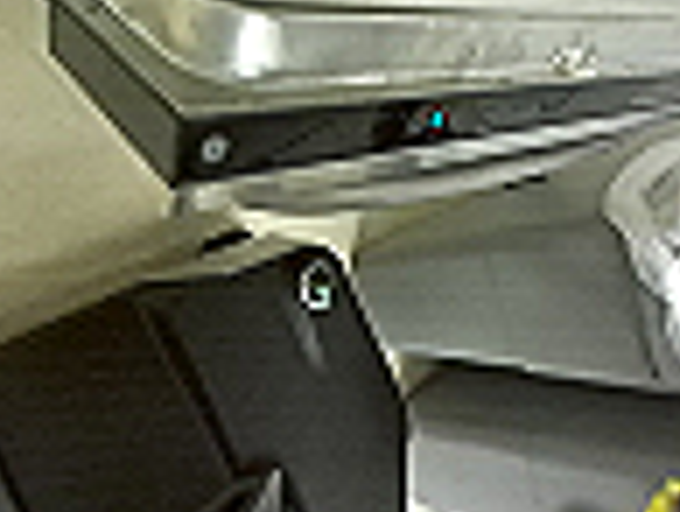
What is the depth value of the surface at x=417, y=375 (cm)?

123.9

Can you see whether the surface at x=669, y=340 or the dishwasher at pixel x=361, y=66 is farther from the camera?

surface at x=669, y=340

Could you figure out which of the surface at x=452, y=333 and the surface at x=318, y=157 is farther away?

surface at x=452, y=333

camera distance: the surface at x=529, y=38 less than the surface at x=157, y=263?

yes

How far back from the lens is the surface at x=431, y=298 (cm)?

101.3

Not the pixel distance, the real one: how far is the surface at x=417, y=375 from the dishwasher at pixel x=361, y=66 (cm)?

100.0

how far away is the surface at x=452, y=333 from the surface at x=431, y=298
Give it in cm.

6.4

